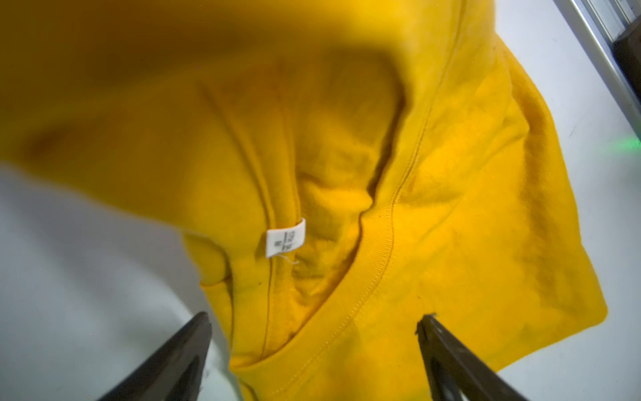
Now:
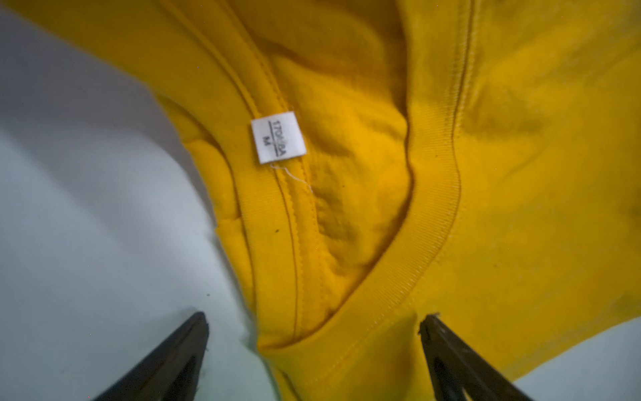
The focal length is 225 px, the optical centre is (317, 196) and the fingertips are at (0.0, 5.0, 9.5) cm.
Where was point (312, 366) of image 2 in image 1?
[274, 379]
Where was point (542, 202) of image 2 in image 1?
[451, 252]
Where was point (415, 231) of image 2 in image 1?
[359, 272]
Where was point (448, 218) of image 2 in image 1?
[383, 263]
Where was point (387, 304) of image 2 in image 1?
[336, 328]
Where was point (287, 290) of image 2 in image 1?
[260, 321]
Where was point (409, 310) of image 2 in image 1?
[352, 333]
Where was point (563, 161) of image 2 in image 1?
[463, 222]
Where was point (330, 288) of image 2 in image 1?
[293, 316]
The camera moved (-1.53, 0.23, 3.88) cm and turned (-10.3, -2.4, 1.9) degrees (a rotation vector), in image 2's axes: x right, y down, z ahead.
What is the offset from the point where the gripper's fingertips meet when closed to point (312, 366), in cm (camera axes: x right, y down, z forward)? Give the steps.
In image 1: (274, 379)
Lens distortion: small
Corrected for the turn = (274, 379) rotated by (10.3, 2.4, -1.9) degrees = (293, 320)
Shift in y = 320 - 366 = -46 px
Pixels from centre = 320 - 196 = 124 px
Depth = (focal length * move down - pixels from centre * move ahead) / shift = (225 * 0.23 - 124 * 3.88) / (-46) = (51.75 - 481.12) / (-46) = -429.37 / (-46) = 9.3 cm
Right of the camera ~ -0.2 cm
Down from the camera ~ 6.6 cm
From the fingertips = (right, down, depth) - fingertips = (-0.2, 6.6, 9.3) - (0.0, 5.0, 9.5) = (-0.2, 1.6, -0.2) cm
Is that point where the fingertips would close? maybe
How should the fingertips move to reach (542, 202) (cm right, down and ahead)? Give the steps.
In image 1: (451, 252)
Lens distortion: small
Corrected for the turn = (451, 252) rotated by (10.3, 2.4, -1.9) degrees = (461, 207)
Shift in x = 461 - 542 = -81 px
Pixels from centre = 461 - 317 = 144 px
Depth = (focal length * move right - pixels from centre * move ahead) / shift = (225 * (-1.53) - 144 * 3.88) / (-81) = (-344.25 - 558.72) / (-81) = -902.97 / (-81) = 11.1 cm
Right of the camera = (x - centre x) * depth / focal length = (542 - 317) * 11.1 / 225 = 11.1 cm
Down from the camera = (y - centre y) * depth / focal length = (202 - 196) * 11.1 / 225 = 0.3 cm
From the fingertips = (right, down, depth) - fingertips = (11.1, 0.3, 11.1) - (0.0, 5.0, 9.5) = (11.1, -4.7, 1.6) cm
Is that point where the fingertips would close? no
